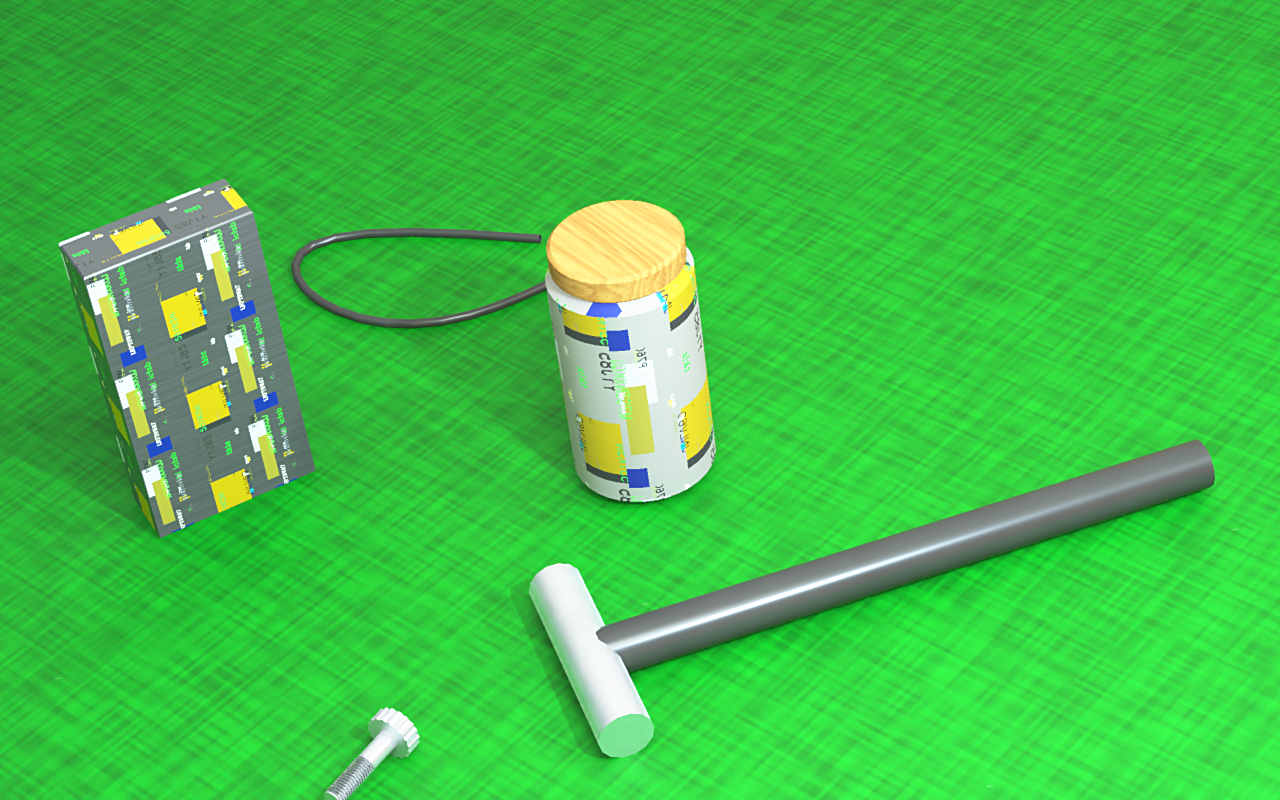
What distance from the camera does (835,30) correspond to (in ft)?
5.620

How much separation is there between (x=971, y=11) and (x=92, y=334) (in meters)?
0.643

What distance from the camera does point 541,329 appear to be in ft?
4.947

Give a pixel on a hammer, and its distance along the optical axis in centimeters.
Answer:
(829, 582), 129.6 centimeters

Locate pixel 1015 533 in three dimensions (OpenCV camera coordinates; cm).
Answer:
(18.1, 6.4, 131.4)

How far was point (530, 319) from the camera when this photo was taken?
1516 mm

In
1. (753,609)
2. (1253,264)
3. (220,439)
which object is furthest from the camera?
(1253,264)

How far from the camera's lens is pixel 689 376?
52.98 inches

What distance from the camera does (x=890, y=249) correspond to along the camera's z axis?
1530 mm

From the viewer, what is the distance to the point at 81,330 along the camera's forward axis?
1.553 metres

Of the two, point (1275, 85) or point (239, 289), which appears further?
point (1275, 85)

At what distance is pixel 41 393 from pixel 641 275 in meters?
0.401

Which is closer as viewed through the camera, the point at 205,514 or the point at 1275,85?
the point at 205,514

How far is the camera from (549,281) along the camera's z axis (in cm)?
132.8

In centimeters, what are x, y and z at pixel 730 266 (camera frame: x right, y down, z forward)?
(5.1, -7.5, 153.4)

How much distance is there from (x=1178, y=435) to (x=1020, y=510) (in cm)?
11.7

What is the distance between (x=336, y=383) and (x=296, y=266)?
0.110 meters

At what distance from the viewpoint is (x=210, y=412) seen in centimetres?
137.9
